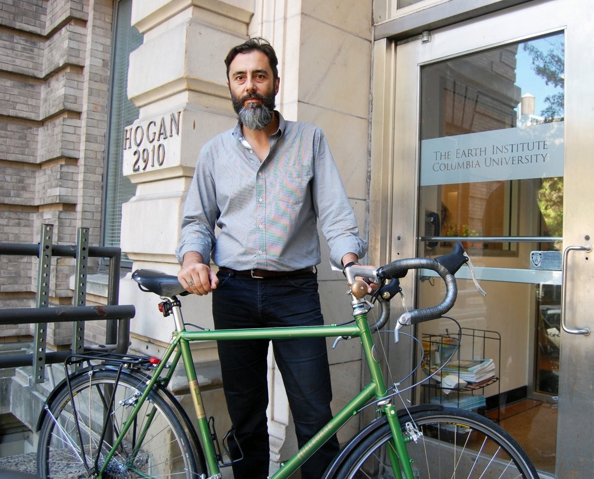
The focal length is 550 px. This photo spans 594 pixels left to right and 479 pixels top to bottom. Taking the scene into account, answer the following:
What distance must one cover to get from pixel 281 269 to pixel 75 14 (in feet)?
15.7

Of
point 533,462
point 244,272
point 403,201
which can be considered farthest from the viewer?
point 403,201

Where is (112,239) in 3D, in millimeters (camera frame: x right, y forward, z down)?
(-1903, 5648, 3)

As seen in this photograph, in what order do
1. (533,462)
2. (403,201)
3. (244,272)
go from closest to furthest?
(244,272), (533,462), (403,201)

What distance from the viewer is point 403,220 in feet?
11.1

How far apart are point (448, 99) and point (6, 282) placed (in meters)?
5.21

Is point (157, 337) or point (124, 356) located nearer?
point (124, 356)

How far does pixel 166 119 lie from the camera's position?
11.2 ft

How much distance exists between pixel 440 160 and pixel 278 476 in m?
2.05

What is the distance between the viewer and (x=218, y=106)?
11.5ft

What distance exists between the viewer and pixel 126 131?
393cm

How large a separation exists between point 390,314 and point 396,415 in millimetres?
1641

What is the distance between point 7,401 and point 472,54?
5.14 metres

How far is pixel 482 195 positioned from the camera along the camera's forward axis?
3.06m

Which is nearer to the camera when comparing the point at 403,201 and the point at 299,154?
the point at 299,154

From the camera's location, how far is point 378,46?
352 centimetres

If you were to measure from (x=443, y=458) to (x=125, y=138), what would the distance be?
2.97m

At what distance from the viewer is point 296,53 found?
125 inches

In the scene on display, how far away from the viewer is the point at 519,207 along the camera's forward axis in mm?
2879

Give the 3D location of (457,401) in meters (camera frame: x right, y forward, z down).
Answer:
(0.93, 3.18, 0.94)

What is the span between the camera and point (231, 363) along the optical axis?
237 cm

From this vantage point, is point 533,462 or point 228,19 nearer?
point 533,462

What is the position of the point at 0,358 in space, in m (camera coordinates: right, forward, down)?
(-1.47, 2.71, 0.59)
